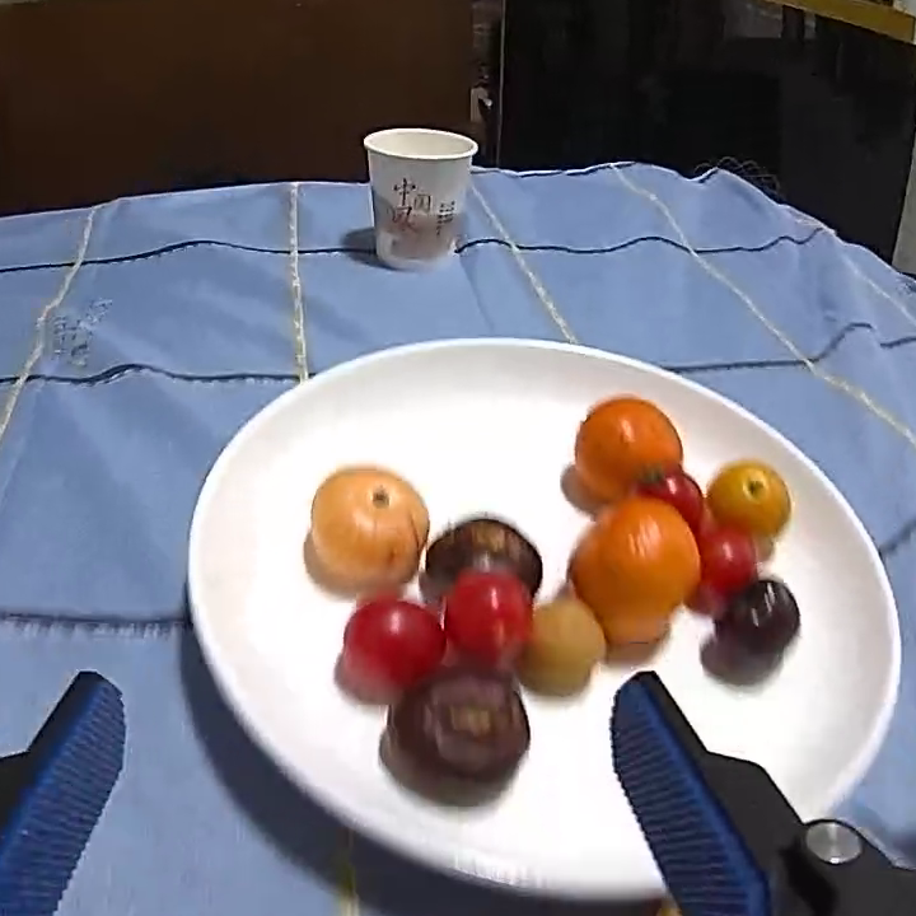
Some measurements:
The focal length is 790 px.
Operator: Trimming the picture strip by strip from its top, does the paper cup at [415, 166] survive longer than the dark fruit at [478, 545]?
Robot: no
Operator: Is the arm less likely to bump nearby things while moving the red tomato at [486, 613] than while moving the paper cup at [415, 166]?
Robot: yes
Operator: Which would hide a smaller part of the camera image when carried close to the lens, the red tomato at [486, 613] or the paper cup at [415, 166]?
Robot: the red tomato
